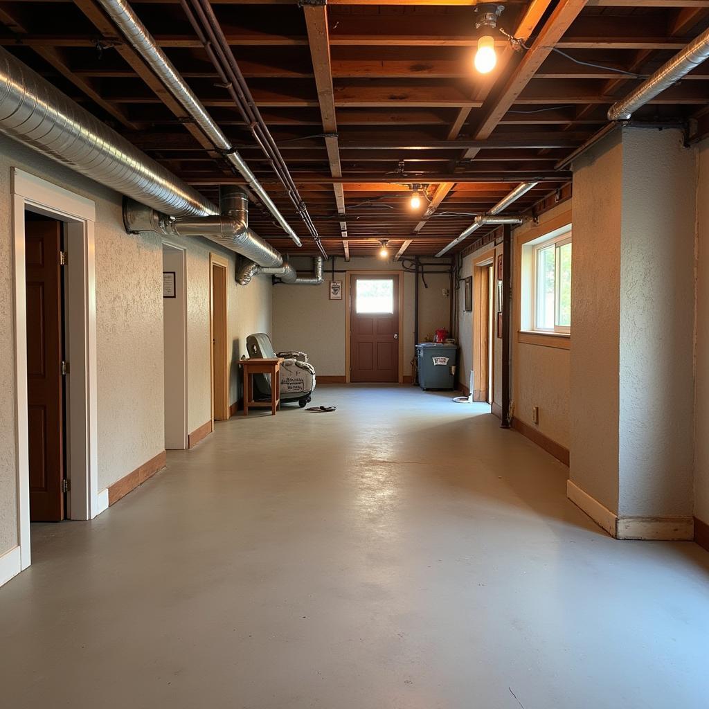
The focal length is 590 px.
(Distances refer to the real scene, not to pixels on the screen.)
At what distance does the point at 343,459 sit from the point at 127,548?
241 cm

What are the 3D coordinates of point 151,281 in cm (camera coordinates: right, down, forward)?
(-164, -59, 477)

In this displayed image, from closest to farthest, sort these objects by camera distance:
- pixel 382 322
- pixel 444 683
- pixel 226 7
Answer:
1. pixel 444 683
2. pixel 226 7
3. pixel 382 322

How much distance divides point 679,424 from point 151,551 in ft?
10.1

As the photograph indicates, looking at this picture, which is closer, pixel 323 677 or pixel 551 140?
pixel 323 677

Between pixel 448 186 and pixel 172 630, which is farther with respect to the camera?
pixel 448 186

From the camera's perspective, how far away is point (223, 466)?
17.0 ft

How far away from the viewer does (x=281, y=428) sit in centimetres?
700

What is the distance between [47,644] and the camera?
2.30 metres

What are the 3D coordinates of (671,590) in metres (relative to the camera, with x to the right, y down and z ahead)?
(1.49, 1.11, 2.77)

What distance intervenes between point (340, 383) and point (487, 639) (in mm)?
9344

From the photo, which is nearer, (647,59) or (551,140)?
(647,59)

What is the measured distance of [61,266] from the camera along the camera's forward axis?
365 centimetres

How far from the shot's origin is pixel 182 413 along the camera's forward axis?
5816 millimetres

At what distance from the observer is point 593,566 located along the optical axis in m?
3.04

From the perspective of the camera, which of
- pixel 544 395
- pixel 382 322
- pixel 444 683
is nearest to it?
pixel 444 683

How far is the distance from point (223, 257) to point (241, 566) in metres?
4.90

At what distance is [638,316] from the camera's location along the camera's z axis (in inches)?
134

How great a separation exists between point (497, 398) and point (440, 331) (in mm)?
3212

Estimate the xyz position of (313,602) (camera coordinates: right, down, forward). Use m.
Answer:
(-0.18, 1.11, 2.65)

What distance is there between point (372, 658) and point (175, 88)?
2436mm

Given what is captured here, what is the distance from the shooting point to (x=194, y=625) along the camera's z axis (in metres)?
2.45

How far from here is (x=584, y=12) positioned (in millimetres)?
2461
